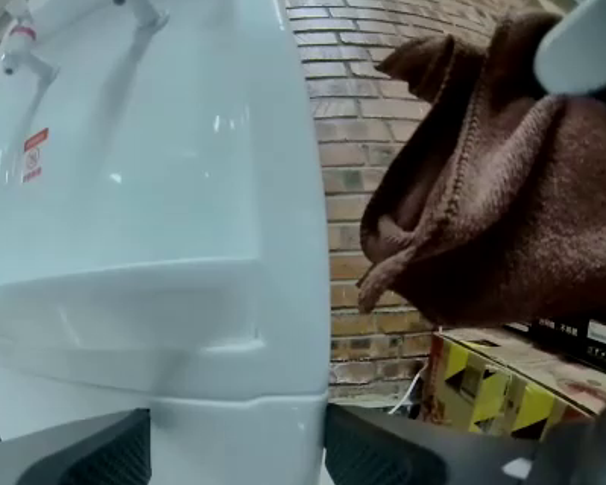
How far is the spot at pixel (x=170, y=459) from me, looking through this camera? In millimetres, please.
It's about 60mm away.
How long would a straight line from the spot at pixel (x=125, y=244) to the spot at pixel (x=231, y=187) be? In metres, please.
It comes to 0.067m.
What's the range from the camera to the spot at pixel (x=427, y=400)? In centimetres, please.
The depth is 42.9cm.
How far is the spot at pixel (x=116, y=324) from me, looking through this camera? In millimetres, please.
Around 72mm.
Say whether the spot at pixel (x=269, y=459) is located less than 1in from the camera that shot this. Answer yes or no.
No.
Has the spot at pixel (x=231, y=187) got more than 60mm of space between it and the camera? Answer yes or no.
Yes.
